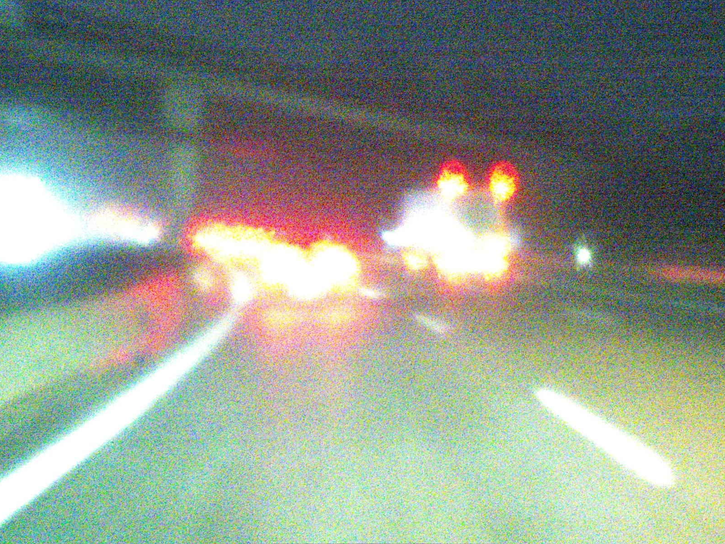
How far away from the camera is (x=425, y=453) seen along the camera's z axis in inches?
460

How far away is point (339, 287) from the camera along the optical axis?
35.4 m

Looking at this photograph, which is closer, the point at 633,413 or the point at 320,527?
the point at 320,527

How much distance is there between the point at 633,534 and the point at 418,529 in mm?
1155

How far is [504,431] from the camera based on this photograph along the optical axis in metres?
13.0

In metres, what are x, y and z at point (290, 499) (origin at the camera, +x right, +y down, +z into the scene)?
(-0.44, 1.37, 9.45)

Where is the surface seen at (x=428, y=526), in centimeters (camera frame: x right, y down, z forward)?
(36, 139, 855)

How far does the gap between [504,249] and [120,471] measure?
5709 cm

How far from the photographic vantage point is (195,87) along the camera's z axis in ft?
181

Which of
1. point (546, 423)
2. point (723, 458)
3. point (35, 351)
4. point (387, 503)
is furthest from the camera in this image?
point (35, 351)

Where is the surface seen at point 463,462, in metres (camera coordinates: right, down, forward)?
(0.72, 1.36, 11.17)

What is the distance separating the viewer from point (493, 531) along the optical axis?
27.4 feet

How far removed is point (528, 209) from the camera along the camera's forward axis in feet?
220

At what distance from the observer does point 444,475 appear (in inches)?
409

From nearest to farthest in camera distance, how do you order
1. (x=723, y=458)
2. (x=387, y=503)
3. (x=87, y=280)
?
(x=387, y=503), (x=723, y=458), (x=87, y=280)

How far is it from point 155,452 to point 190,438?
595mm

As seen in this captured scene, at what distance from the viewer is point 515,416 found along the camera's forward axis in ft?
46.7

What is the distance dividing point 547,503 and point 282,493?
164 centimetres

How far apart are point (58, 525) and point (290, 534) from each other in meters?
1.31

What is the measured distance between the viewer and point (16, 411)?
1433 centimetres

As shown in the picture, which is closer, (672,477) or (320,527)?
(320,527)

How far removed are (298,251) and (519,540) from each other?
90.3ft

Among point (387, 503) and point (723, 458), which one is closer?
point (387, 503)
